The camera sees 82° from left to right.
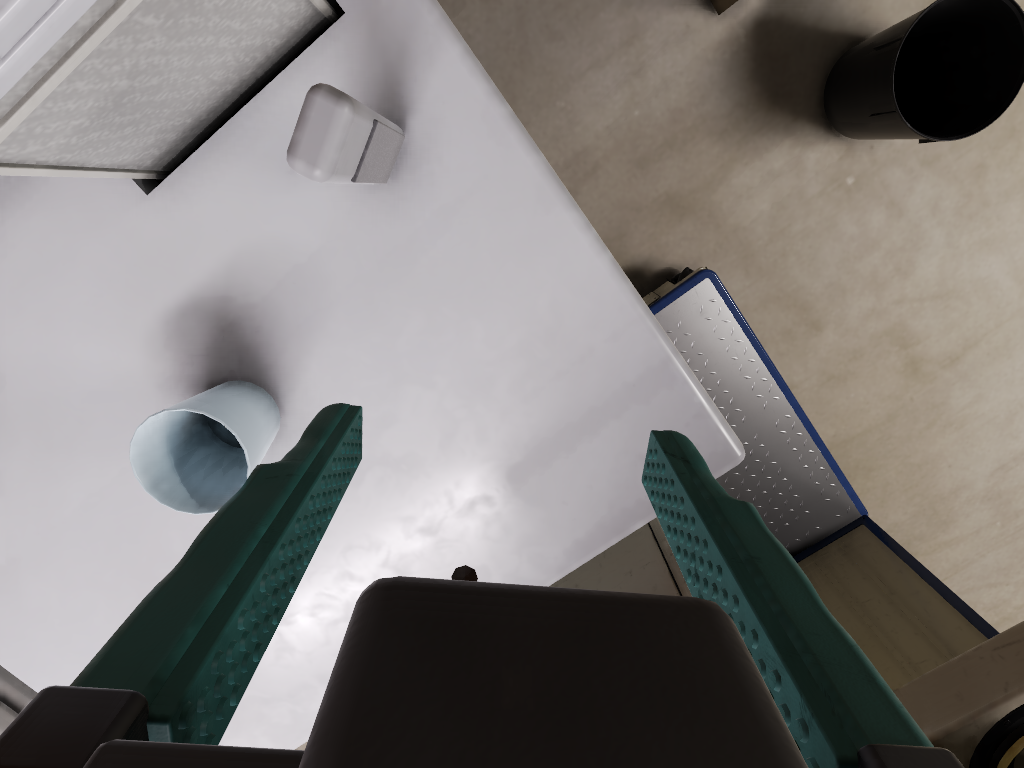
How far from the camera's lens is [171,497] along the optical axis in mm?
431

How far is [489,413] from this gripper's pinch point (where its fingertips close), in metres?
0.337

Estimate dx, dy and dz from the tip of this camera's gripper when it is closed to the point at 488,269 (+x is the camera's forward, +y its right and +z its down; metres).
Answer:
(0.297, -0.017, -0.108)

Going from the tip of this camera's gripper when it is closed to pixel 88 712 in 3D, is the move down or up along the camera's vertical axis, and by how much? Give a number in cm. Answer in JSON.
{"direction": "down", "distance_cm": 2.0}

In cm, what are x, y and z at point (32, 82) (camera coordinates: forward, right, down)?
(27.3, -22.4, -14.1)

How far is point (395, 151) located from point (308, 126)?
13.5cm

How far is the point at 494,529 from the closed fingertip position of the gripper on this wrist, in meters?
0.392

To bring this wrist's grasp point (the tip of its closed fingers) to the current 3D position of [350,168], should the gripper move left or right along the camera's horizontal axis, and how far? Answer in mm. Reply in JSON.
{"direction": "left", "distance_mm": 85}

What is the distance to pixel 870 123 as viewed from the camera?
115.1 centimetres

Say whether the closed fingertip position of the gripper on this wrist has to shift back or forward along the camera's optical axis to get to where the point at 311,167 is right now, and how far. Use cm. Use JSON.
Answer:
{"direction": "forward", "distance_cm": 11.2}

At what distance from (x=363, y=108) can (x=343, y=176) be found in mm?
35

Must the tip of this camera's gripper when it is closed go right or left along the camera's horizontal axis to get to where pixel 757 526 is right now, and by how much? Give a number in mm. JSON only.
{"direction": "right", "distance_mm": 53}

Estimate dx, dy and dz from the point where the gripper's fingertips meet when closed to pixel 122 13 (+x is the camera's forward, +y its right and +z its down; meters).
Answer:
(0.104, -0.179, -0.189)

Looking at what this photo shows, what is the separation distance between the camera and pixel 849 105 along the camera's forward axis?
1181 mm

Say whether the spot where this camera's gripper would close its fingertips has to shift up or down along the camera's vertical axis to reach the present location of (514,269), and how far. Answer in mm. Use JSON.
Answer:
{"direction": "up", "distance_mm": 108}

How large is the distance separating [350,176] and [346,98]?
5.4 cm

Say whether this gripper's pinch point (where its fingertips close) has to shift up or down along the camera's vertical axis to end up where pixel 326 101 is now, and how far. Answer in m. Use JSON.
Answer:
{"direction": "up", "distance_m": 0.148}

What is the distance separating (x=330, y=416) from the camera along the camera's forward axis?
152 millimetres

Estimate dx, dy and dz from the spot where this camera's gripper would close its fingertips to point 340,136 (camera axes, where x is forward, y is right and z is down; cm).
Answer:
(11.1, -8.0, -13.5)

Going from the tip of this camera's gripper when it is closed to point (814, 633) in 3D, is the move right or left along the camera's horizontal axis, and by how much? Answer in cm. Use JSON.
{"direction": "right", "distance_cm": 5.0}
